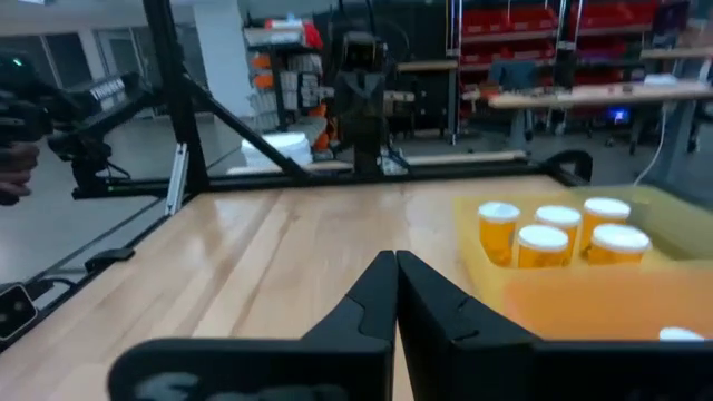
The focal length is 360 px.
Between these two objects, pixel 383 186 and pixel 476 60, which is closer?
pixel 383 186

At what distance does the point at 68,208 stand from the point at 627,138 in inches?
224.87

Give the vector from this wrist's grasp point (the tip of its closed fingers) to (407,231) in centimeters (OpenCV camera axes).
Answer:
(6.2, 2.4, 42.5)

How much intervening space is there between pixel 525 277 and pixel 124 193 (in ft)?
2.62

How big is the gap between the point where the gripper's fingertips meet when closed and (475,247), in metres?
0.29

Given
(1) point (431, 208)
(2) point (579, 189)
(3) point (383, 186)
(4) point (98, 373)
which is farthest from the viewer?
(3) point (383, 186)

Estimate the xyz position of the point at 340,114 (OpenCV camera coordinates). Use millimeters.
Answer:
(-26, -132, 537)

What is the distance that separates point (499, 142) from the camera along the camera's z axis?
388.6 cm

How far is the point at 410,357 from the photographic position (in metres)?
0.08

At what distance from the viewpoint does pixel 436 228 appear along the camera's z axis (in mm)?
535

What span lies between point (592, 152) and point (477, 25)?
197.2 centimetres

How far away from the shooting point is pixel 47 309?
0.41m

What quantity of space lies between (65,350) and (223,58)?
5.19 metres

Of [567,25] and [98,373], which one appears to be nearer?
[98,373]

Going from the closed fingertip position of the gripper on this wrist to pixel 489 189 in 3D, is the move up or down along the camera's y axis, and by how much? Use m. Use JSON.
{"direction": "up", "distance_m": 0.042}

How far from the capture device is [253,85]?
108.13 inches

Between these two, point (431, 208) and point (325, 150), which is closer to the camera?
point (431, 208)

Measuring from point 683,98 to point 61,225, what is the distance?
438.7cm

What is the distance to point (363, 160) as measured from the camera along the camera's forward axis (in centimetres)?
73.9

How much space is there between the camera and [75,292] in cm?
43.8

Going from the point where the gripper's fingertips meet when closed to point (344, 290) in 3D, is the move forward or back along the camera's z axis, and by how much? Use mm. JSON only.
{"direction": "forward", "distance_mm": 298}

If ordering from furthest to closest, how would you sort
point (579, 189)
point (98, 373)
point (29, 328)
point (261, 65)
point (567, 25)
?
1. point (567, 25)
2. point (261, 65)
3. point (579, 189)
4. point (29, 328)
5. point (98, 373)

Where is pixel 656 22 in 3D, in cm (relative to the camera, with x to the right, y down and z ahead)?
(317.9, -191.4, 378.4)

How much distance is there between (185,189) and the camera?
74.1 cm

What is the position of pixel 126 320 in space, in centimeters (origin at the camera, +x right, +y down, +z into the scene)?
(-24.8, 12.6, 38.0)

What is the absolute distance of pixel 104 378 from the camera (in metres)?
0.31

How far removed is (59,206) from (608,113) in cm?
572.1
